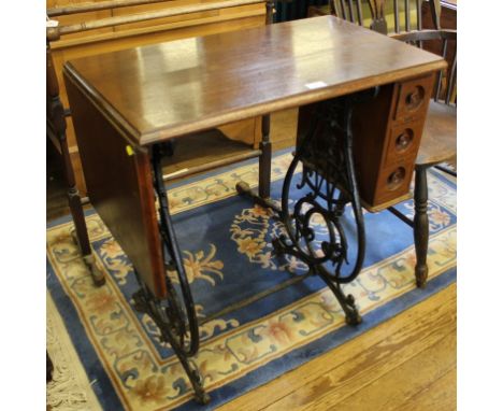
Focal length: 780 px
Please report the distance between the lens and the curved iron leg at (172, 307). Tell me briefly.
Approximately 5.8 ft.

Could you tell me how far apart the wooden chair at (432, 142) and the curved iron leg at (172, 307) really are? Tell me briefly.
It comes to 2.6 ft.

